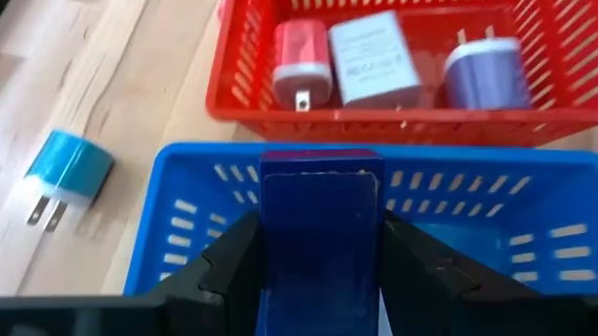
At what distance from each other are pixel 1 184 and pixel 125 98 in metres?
0.095

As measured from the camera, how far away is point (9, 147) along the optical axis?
216 mm

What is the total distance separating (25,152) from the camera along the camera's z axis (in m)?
0.212

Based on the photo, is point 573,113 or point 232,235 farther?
point 573,113

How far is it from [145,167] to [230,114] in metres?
0.093

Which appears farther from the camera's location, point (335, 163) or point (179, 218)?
point (179, 218)

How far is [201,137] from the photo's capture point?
0.195 m

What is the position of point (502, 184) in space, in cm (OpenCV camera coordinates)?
(7.2, 0.6, 12.2)

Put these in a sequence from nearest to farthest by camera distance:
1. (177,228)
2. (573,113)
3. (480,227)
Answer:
(573,113), (177,228), (480,227)

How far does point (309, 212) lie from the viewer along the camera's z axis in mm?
90

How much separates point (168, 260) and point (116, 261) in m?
0.070

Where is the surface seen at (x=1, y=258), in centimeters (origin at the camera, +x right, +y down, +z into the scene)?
(-17.2, 5.3, 18.9)

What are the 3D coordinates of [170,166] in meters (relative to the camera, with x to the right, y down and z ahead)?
(-0.049, -0.001, 0.129)

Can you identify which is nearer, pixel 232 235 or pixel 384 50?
pixel 232 235

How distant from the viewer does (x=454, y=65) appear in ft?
0.521

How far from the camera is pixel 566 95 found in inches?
5.76

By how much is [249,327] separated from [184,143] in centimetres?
7.6

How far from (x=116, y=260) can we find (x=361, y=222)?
14.8cm

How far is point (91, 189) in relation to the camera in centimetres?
18.5

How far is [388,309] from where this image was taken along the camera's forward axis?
90 mm

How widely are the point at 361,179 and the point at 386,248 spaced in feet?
0.063

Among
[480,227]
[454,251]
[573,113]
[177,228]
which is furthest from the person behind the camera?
[480,227]

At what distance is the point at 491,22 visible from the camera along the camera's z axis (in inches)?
7.37
